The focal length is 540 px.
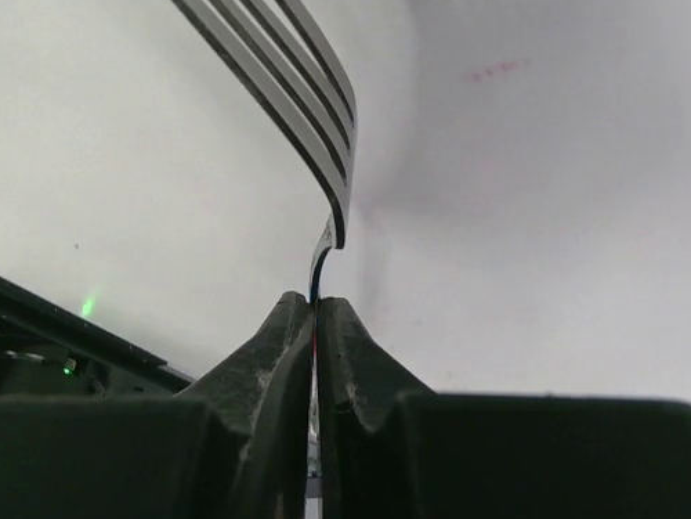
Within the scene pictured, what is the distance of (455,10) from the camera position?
0.378 feet

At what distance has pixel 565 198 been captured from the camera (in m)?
0.167

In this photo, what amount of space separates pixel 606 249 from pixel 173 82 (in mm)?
151

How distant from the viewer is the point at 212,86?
0.134 metres

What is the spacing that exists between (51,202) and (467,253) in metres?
0.144

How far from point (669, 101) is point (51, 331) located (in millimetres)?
265

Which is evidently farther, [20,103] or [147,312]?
[147,312]

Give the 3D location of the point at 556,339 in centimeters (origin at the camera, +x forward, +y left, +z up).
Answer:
(25.3, -9.6, -3.6)

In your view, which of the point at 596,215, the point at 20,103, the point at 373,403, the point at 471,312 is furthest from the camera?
the point at 471,312

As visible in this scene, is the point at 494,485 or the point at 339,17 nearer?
the point at 494,485

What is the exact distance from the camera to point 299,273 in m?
0.210

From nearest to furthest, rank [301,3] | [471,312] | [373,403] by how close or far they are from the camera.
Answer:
[373,403] → [301,3] → [471,312]

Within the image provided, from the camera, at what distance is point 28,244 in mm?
199

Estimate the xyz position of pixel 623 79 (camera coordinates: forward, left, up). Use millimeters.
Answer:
(130, -67, 43)

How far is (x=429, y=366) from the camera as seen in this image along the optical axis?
0.934 feet

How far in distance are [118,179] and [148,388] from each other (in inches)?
7.91

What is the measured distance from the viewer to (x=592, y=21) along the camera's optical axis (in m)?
0.117

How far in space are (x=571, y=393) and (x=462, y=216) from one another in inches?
7.20

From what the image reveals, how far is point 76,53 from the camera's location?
4.95 inches

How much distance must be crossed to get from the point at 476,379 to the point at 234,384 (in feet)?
0.778

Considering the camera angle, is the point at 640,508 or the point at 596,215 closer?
the point at 640,508

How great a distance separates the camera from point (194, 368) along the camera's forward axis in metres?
0.301

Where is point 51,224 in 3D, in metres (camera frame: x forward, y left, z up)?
(0.188, 0.105, 0.012)
